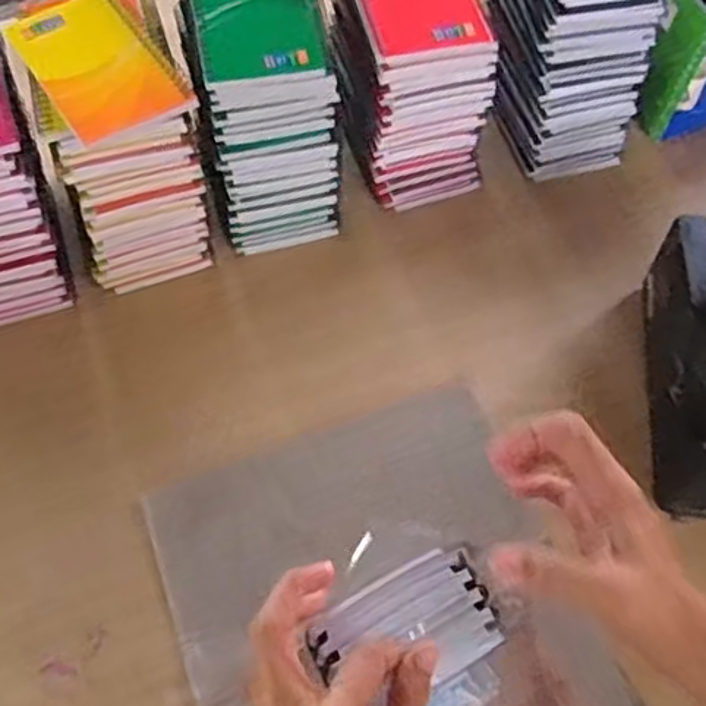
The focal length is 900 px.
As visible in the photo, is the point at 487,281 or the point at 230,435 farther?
the point at 487,281

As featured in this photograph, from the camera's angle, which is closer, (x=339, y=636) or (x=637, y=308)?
(x=339, y=636)

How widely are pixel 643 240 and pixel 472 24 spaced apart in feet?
0.87

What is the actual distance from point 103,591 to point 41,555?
0.05m

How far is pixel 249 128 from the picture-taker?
2.088 feet

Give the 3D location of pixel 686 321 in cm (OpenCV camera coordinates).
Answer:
(23.5, -2.3, 62.7)

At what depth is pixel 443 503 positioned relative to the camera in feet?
2.16

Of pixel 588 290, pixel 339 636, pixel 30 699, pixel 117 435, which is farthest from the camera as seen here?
pixel 588 290

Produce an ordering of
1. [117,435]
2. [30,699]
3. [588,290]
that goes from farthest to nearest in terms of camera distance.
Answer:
[588,290]
[117,435]
[30,699]

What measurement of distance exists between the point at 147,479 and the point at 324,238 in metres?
0.25

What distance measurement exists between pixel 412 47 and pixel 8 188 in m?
0.30

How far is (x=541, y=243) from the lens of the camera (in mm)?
785

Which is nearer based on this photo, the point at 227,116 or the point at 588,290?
the point at 227,116

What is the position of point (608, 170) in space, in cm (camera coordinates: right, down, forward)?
(23.9, -17.1, 82.9)

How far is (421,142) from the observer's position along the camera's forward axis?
704 mm

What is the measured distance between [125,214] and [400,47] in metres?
0.24

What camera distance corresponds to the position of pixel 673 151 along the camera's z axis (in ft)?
2.78

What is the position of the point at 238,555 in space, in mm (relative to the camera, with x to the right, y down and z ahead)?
(-79, 139, 625)

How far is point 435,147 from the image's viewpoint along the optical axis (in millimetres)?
719

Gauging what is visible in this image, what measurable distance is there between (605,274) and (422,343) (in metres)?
0.18

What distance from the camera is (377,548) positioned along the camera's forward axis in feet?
2.07

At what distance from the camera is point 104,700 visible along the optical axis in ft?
1.88

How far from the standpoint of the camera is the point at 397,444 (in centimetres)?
67.6
